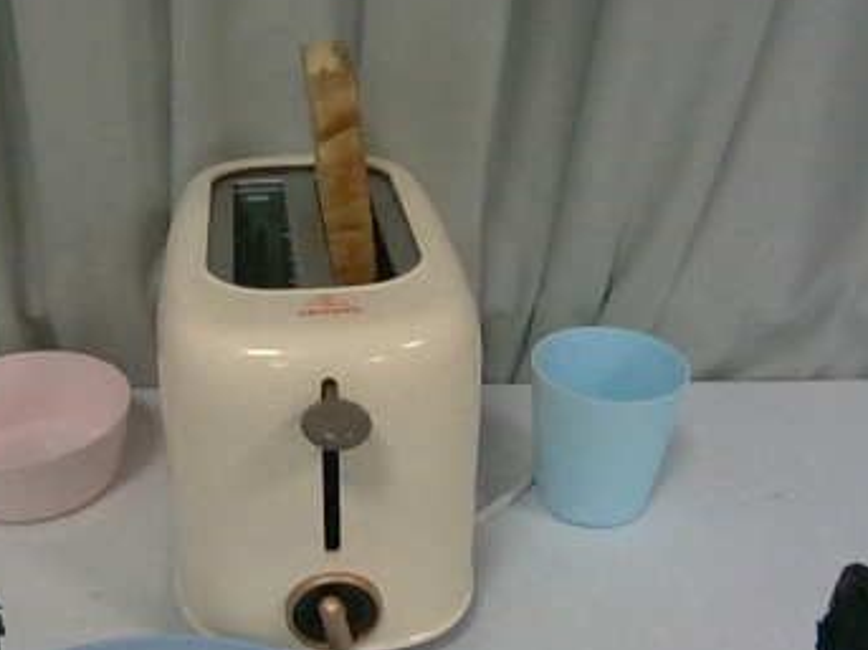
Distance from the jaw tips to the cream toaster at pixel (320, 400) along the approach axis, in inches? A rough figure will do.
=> 9 inches
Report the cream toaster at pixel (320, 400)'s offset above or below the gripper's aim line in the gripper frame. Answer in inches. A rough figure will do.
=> 5 inches down
